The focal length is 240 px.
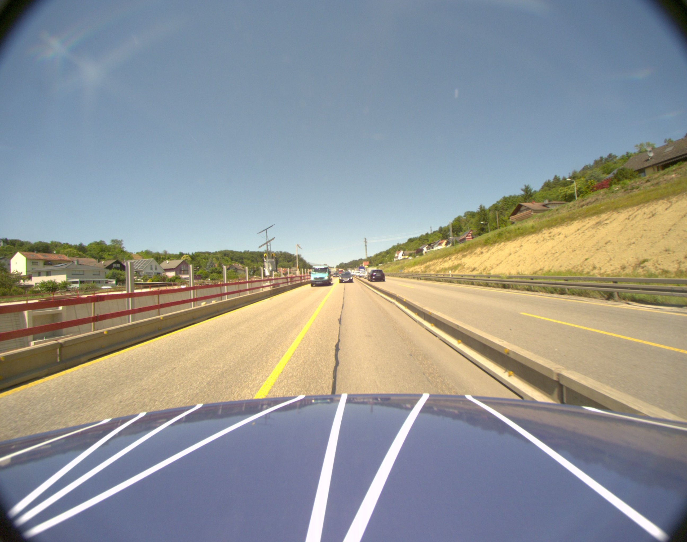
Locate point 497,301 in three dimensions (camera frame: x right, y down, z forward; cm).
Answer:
(702, 129, 1110)

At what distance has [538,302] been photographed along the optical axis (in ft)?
34.2

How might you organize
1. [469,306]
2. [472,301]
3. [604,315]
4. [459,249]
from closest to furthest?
1. [604,315]
2. [469,306]
3. [472,301]
4. [459,249]

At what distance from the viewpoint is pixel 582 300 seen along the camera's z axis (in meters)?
10.1

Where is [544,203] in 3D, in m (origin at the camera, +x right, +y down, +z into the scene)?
(61.49, -21.69, 74.20)

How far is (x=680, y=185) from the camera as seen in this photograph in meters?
16.1

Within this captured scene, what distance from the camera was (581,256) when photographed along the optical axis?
53.8 feet

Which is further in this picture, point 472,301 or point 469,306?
point 472,301

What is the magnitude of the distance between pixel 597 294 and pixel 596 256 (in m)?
8.75

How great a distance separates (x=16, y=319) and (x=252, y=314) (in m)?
6.06

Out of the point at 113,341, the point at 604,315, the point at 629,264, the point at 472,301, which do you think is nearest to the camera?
the point at 113,341

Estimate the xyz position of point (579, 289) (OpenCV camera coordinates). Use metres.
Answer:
(9.99, 0.67, 10.25)

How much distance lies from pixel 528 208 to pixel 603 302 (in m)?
81.7

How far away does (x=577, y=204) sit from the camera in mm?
35144

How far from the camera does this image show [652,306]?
27.3 feet

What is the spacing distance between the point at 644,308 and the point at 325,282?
21.1 meters

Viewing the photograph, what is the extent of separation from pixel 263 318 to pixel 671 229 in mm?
21589

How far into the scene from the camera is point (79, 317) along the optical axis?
95.3ft

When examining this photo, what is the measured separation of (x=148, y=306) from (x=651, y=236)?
56.0 m

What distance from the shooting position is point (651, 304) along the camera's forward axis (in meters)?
8.36

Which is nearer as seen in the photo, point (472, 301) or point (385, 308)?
point (385, 308)

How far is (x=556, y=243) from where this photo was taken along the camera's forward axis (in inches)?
801
